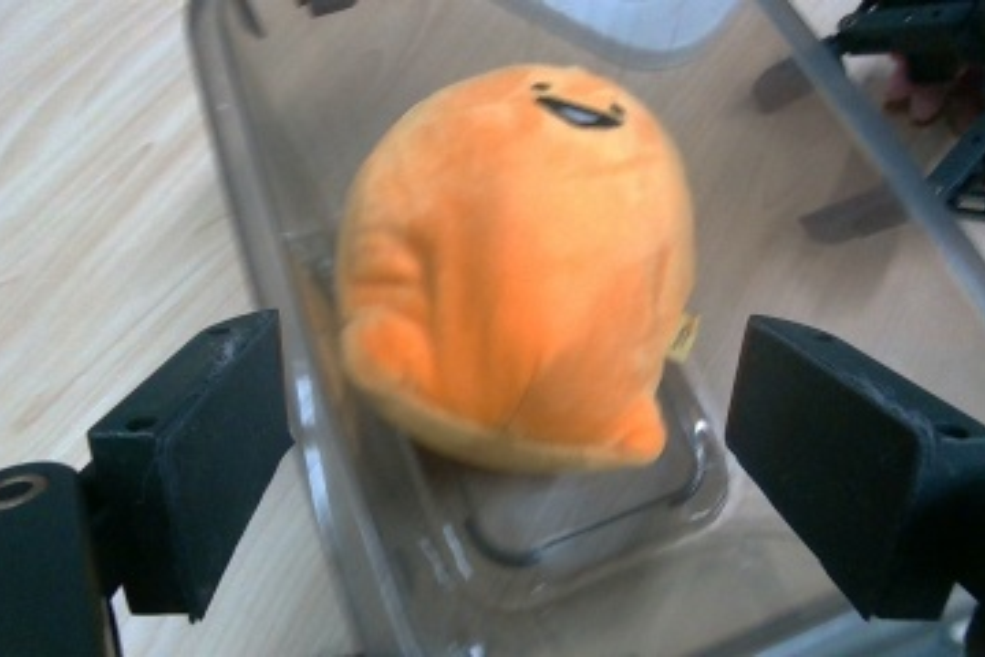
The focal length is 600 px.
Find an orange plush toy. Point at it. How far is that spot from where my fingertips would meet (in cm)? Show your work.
Where the fingertips would meet: at (504, 368), depth ≈ 11.4 cm
Orange plush toy: at (515, 239), depth ≈ 16.6 cm
Forward = object depth − fingertip depth = 16.6 − 11.4 = 5.2 cm
Right of the fingertips ≈ 0.8 cm
Down from the fingertips ≈ -3.2 cm
Straight-line distance = √(forward² + right² + down²) = √(5.2² + 0.8² + (-3.2)²) = 6.2 cm
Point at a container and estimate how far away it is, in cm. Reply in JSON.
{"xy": [633, 562], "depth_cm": 23.7}
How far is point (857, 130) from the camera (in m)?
0.308
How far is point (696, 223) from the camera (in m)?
0.291
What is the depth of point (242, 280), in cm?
28.3
